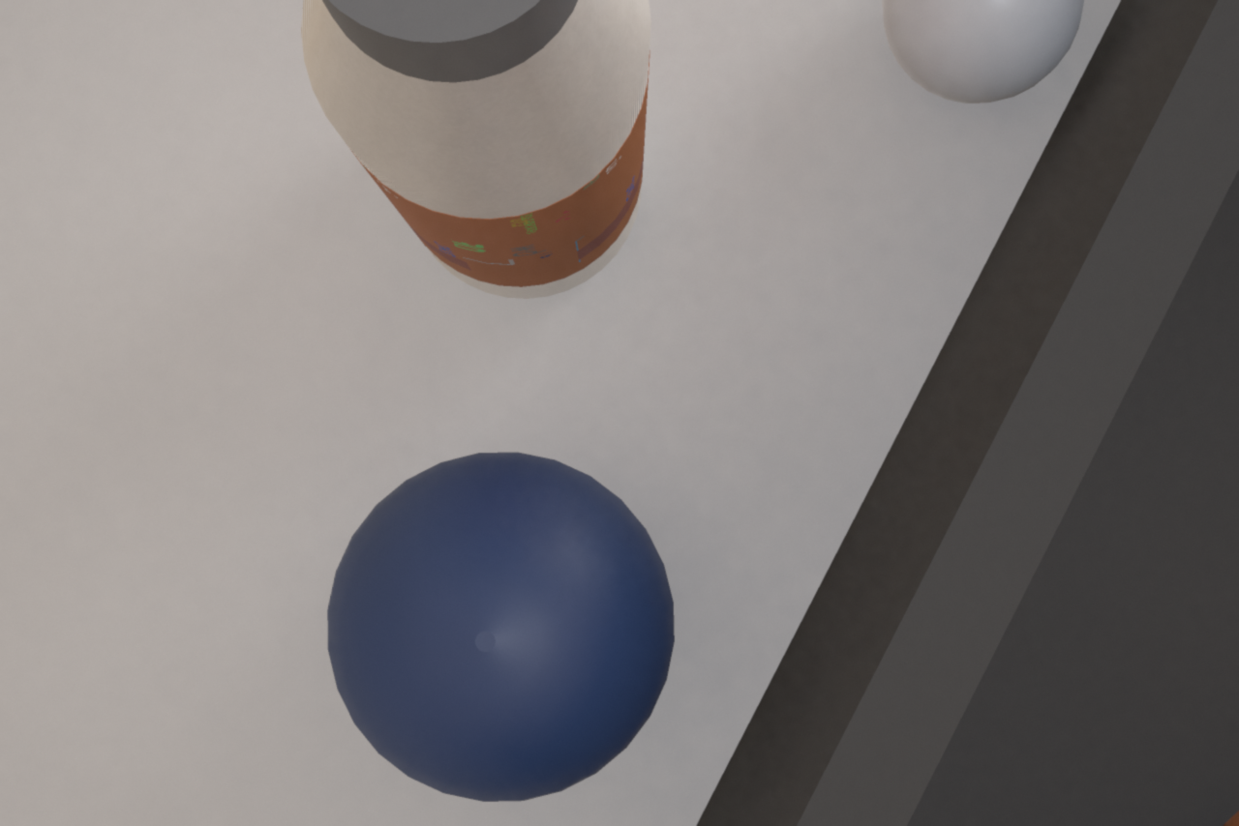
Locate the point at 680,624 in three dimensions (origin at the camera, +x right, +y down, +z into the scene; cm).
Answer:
(1.1, 3.9, 25.5)

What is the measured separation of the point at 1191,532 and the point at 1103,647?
0.088ft

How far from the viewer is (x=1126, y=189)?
0.184 meters

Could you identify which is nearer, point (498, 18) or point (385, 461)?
point (498, 18)

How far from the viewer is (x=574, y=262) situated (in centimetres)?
23.4

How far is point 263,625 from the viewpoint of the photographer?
25.5 cm

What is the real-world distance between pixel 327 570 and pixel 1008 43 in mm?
152

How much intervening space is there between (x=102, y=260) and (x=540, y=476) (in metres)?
0.103

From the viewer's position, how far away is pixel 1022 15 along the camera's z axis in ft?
0.751

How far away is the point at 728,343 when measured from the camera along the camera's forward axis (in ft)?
0.848

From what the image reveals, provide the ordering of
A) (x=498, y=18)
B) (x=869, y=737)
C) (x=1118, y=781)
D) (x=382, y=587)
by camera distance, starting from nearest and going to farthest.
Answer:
(x=498, y=18) → (x=869, y=737) → (x=382, y=587) → (x=1118, y=781)

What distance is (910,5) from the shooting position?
236 mm

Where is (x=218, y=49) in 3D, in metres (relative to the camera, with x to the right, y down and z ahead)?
(-0.076, -0.069, 0.262)

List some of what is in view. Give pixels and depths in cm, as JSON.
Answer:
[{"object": "ball", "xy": [500, 627], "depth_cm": 19.9}]

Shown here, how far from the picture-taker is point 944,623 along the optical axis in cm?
18.1

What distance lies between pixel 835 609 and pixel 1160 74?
0.096 m

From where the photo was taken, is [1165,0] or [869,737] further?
[1165,0]

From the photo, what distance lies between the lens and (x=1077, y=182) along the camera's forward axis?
215mm
